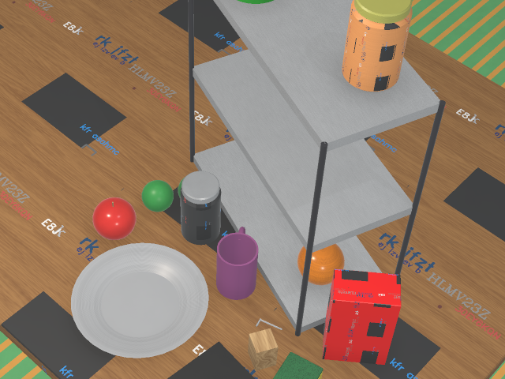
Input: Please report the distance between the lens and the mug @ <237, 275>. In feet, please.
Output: 5.3ft
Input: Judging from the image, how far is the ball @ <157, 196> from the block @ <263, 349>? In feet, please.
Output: 1.2ft
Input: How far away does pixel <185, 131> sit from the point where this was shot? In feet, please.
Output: 6.3ft
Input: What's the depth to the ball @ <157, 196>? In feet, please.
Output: 5.7ft
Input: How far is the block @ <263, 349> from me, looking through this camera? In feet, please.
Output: 5.1ft
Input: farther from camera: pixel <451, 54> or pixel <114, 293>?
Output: Pixel <451, 54>
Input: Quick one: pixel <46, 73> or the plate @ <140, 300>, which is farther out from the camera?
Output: Pixel <46, 73>
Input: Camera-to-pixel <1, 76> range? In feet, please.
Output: 6.5ft
